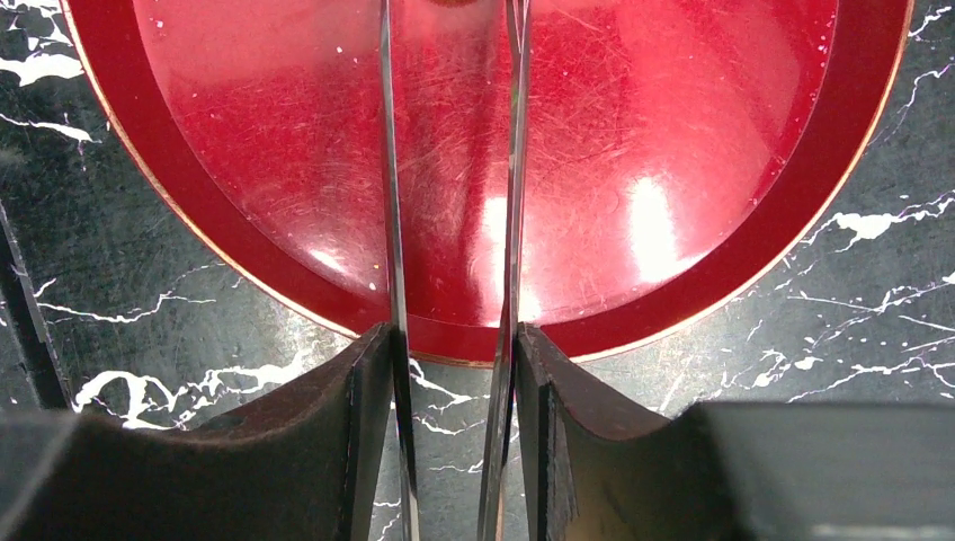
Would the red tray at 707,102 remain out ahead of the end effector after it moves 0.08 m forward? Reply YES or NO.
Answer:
YES
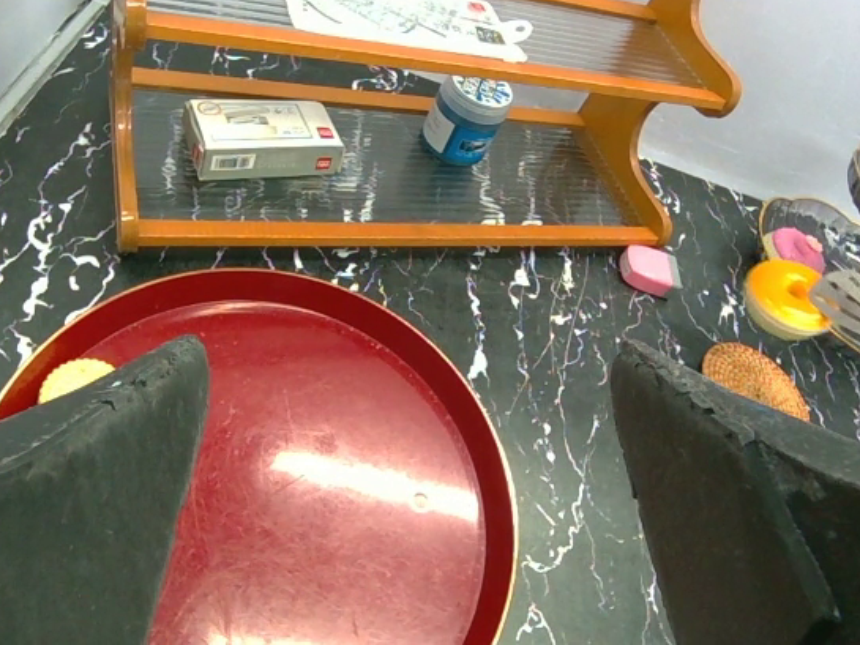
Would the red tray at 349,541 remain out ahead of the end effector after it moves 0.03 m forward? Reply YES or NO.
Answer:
YES
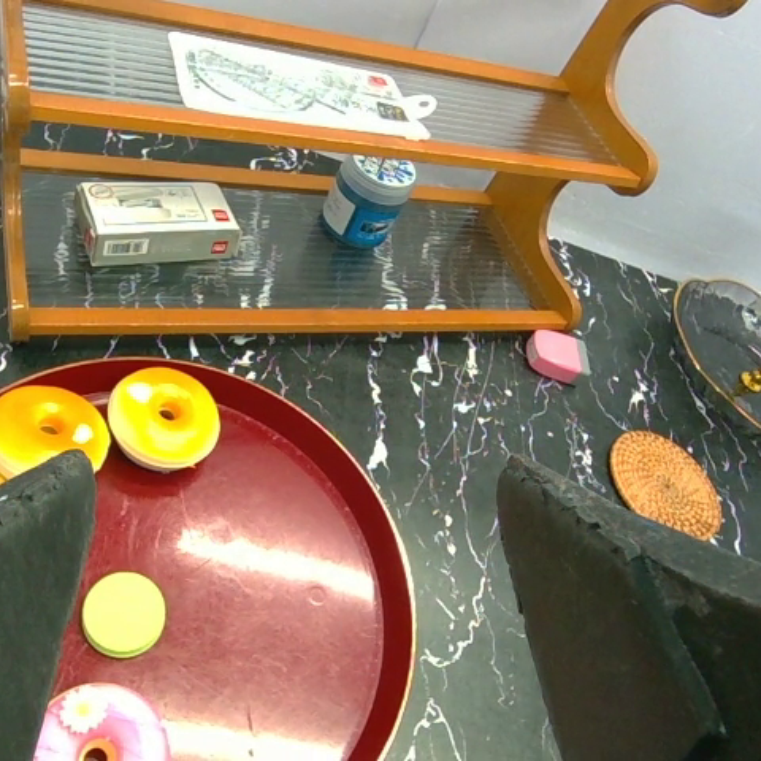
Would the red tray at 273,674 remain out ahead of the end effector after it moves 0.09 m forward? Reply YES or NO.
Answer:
NO
